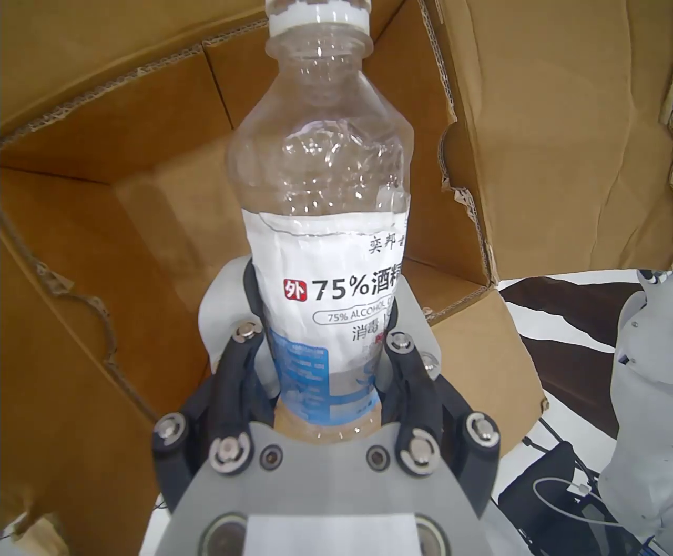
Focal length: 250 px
The point at [160, 227] — depth in cm? Number only. Answer: 28.2
What's the additional depth of the point at [215, 13] compared with the bottle at [326, 221] in cm? Number only. Answer: 4.7
Report the depth value at the point at [166, 92]. [cm] Number only. Answer: 15.6
